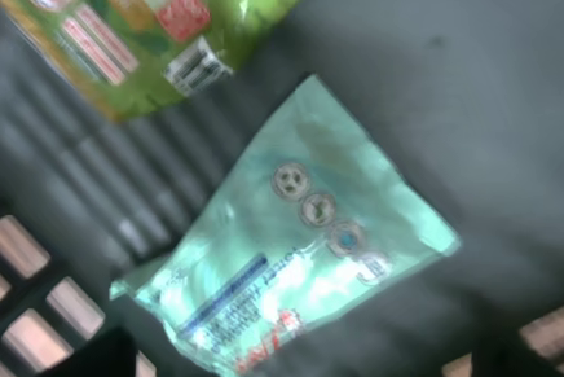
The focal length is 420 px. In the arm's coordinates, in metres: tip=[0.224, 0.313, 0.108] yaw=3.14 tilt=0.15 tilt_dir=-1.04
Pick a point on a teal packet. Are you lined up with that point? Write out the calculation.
Teal packet: at (313, 229)
Spot straight below the gripper: (308, 232)
Offset right in the image ≈ 0.002 m
Offset up in the image ≈ 0.001 m
Image right, in the arm's axes = (cos(yaw), sin(yaw)) = (cos(3.14), sin(3.14)) = (-1.000, 0.002)
Image up, in the arm's axes = (-sin(yaw), cos(yaw)) = (-0.002, -1.000)
Move = offset right · image right + offset up · image up = 0.002 · (-1.000, 0.002) + 0.001 · (-0.002, -1.000) = (-0.002, -0.001) m
Goal = tip + move = (0.224, 0.313) + (-0.002, -0.001) = (0.222, 0.312) m
Distance to move = √((-0.002)² + (-0.001)²) = 0.002 m
Lined up (within 0.02 m)? 0.002 < 0.02, so yes
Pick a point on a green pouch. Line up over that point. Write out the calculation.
Green pouch: at (144, 30)
Spot straight below the gripper: (308, 232)
Offset right in the image ≈ -0.052 m
Offset up in the image ≈ 0.071 m
Image right, in the arm's axes = (cos(yaw), sin(yaw)) = (cos(3.14), sin(3.14)) = (-1.000, 0.002)
Image up, in the arm's axes = (-sin(yaw), cos(yaw)) = (-0.002, -1.000)
Move = offset right · image right + offset up · image up = -0.052 · (-1.000, 0.002) + 0.071 · (-0.002, -1.000) = (0.052, -0.071) m
Goal = tip + move = (0.224, 0.313) + (0.052, -0.071) = (0.276, 0.242) m
Distance to move = √(0.052² + (-0.071)²) = 0.088 m
Lined up to begin with (within 0.02 m)? 0.088 ≥ 0.02, so no
